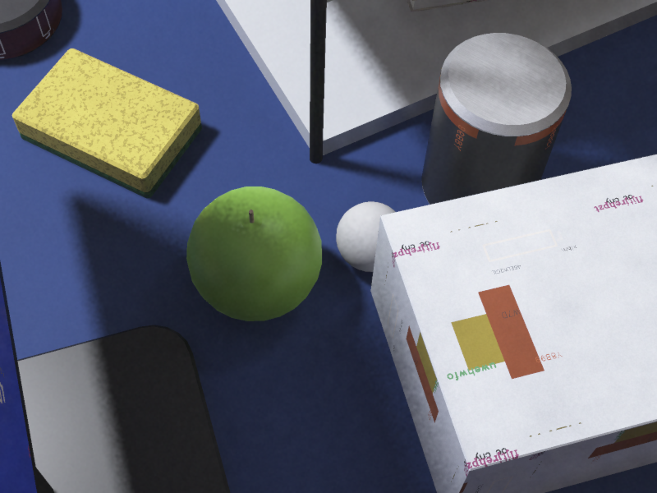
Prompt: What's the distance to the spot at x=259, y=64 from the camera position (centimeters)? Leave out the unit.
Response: 68.6

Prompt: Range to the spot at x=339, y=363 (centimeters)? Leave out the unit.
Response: 57.9

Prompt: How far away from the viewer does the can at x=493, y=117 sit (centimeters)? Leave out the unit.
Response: 53.4

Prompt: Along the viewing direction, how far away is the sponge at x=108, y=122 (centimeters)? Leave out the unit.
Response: 63.2

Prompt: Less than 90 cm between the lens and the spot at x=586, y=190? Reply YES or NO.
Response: YES.

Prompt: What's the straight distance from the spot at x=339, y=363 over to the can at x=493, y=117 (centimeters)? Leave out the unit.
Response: 16.9

